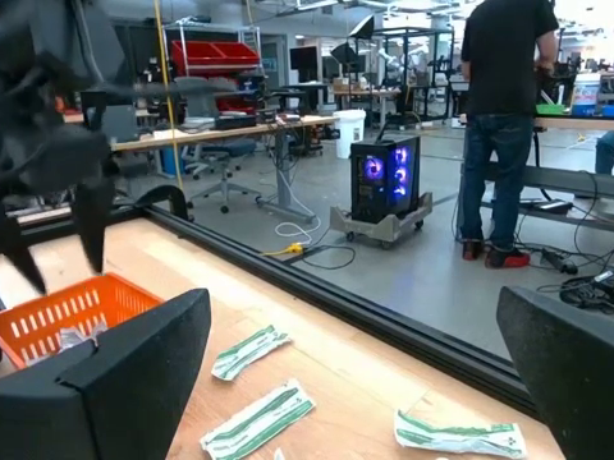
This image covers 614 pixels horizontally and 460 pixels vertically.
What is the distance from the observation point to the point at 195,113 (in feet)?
8.58

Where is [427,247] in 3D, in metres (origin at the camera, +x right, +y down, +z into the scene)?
(0.669, 0.095, 2.282)

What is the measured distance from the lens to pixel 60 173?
0.955 ft

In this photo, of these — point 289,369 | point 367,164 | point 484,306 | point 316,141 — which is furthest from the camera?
point 316,141

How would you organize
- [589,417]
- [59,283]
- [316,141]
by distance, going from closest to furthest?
[589,417]
[59,283]
[316,141]

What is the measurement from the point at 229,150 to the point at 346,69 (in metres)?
1.63

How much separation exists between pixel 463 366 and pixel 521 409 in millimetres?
51

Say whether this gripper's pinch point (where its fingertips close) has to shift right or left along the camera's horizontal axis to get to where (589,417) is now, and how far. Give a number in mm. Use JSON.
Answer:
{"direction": "right", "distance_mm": 41}

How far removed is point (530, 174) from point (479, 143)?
279mm

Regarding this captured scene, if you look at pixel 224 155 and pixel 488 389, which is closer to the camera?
pixel 488 389

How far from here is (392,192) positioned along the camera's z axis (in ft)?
7.61

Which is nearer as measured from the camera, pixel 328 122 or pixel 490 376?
pixel 490 376

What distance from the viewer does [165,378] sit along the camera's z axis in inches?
3.22

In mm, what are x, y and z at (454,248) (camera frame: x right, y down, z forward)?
(804, 100, 2240)

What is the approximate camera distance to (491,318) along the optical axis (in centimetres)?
159.9

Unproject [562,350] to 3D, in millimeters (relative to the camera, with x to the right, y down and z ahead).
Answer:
(51, 24, 81)

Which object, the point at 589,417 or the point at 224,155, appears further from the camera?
the point at 224,155

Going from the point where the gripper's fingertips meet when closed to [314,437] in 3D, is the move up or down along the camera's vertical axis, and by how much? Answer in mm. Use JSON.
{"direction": "down", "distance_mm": 125}

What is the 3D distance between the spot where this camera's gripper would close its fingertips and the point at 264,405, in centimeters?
23.7

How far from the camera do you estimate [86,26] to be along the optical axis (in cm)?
29.5

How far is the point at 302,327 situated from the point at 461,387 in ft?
0.53

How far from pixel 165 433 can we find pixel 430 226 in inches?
103.11

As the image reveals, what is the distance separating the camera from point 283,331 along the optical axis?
0.41 meters

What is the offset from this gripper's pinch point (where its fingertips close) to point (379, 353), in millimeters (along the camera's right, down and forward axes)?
(53, 92, 261)

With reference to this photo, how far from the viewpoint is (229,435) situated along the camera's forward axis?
0.29 metres

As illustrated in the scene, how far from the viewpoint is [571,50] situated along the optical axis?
3.60 metres

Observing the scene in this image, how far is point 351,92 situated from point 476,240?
2.42 metres
